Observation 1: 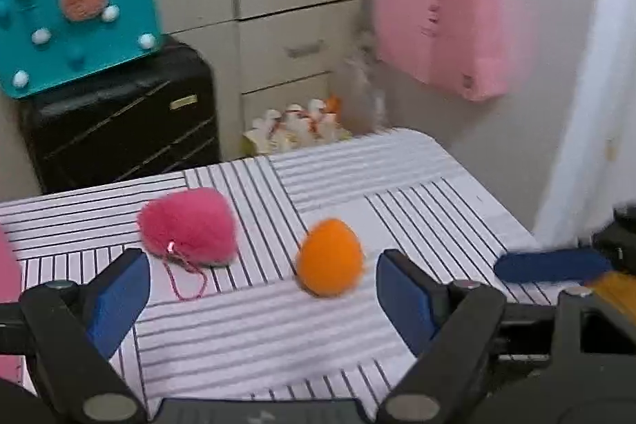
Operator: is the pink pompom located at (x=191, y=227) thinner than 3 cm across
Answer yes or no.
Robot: No
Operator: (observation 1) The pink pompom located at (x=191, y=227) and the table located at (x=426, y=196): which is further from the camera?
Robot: The table
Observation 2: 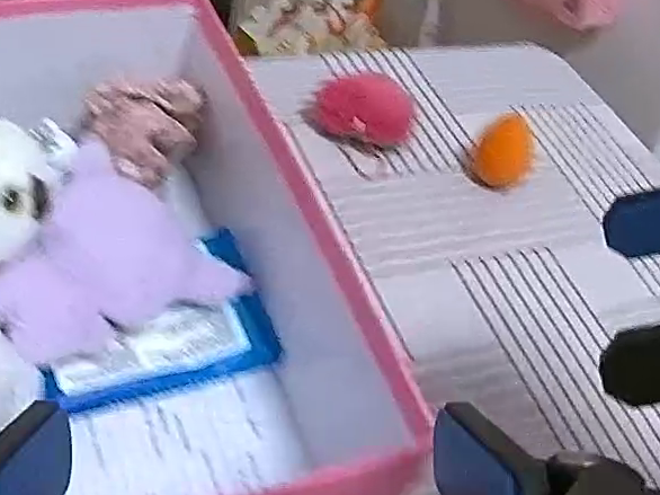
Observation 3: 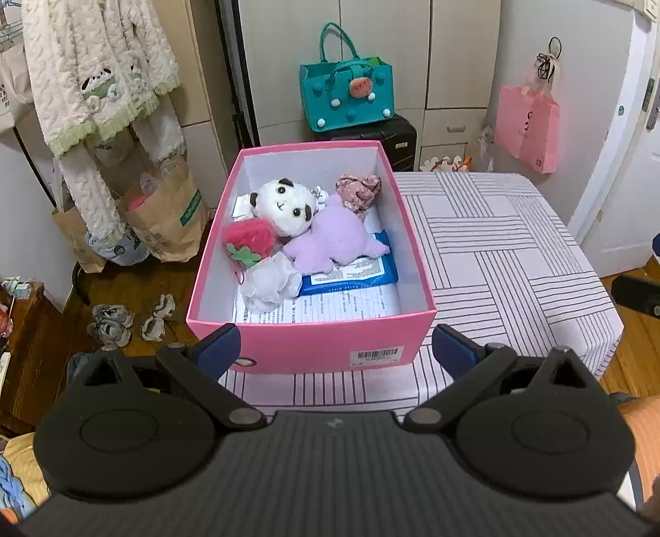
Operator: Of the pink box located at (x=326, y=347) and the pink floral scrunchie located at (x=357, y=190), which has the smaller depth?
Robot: The pink box
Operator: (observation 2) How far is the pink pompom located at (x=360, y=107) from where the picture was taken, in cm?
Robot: About 52.0 cm
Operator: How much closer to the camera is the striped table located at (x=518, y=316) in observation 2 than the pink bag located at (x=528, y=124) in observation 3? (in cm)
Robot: 42.9 cm
